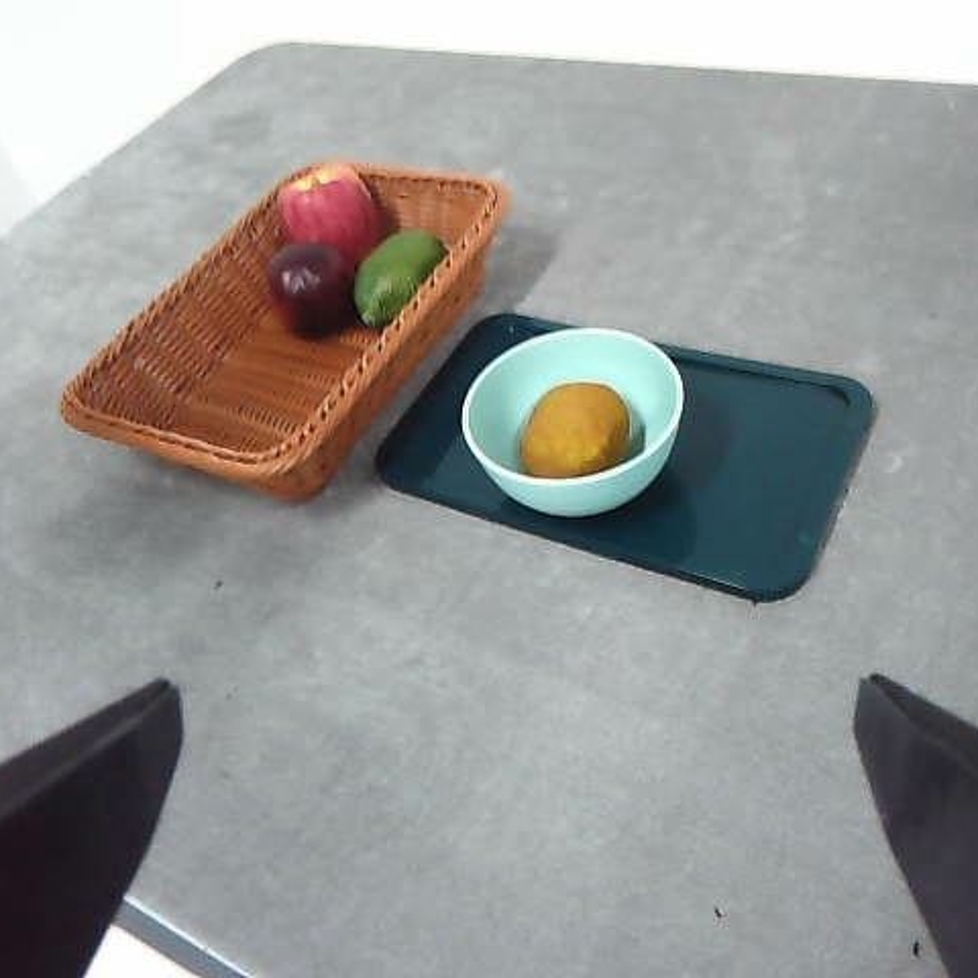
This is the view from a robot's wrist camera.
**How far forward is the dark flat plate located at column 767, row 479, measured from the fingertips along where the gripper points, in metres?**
about 0.368 metres

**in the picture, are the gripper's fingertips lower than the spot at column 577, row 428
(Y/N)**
Y

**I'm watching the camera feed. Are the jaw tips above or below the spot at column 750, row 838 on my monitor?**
above

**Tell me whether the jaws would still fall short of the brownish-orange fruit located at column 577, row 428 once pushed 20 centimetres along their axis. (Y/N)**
Y

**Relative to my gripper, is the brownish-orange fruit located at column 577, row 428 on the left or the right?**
right

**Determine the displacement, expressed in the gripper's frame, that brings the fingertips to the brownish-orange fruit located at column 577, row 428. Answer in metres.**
0.032 metres to the right, 0.077 metres down and 0.365 metres forward

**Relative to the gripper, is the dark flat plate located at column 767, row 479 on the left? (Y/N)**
N

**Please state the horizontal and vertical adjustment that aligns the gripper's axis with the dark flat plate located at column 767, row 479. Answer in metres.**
0.137 metres to the right and 0.107 metres down

